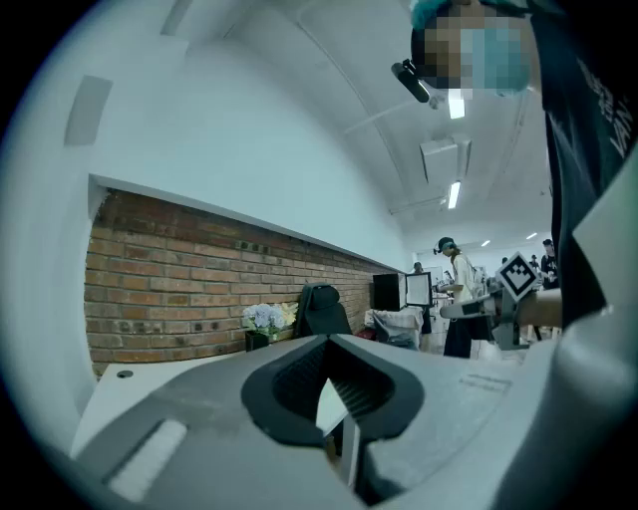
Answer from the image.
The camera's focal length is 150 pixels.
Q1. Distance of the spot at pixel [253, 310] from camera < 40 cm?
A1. no

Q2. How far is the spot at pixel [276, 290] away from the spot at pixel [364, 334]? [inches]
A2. around 47.9 in

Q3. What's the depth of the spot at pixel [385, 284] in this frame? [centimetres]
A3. around 176.1 cm

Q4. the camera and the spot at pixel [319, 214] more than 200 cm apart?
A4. no

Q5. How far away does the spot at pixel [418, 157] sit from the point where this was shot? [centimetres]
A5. around 215.0 cm

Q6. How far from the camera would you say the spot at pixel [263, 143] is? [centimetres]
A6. around 73.2 cm

